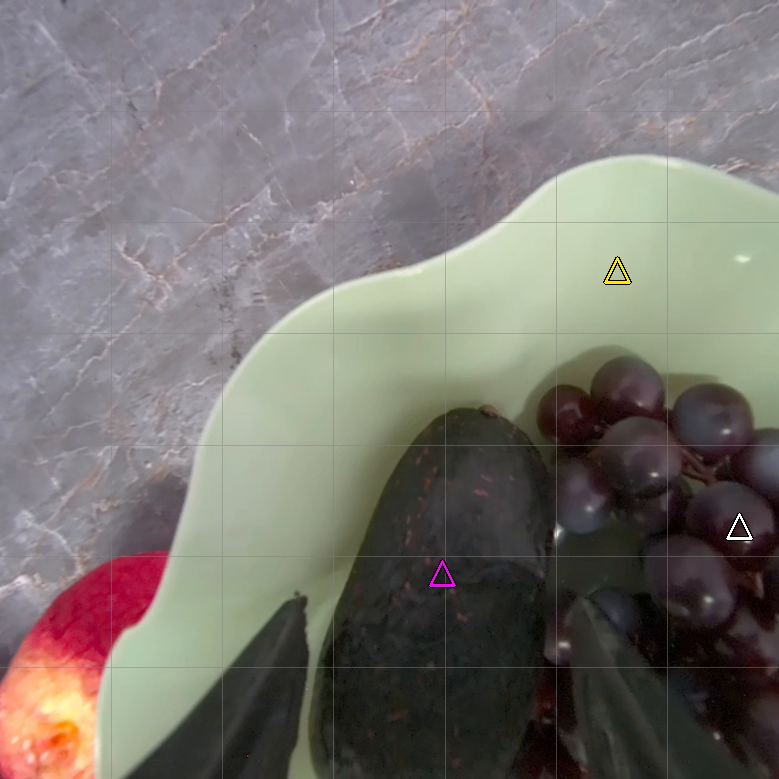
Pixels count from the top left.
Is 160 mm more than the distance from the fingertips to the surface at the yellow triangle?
yes
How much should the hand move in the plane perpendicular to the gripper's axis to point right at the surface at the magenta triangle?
right: 2 mm, up: 13 mm
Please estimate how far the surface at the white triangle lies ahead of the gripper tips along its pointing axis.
12 mm
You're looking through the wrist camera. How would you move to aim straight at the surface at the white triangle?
right: 70 mm, up: 14 mm
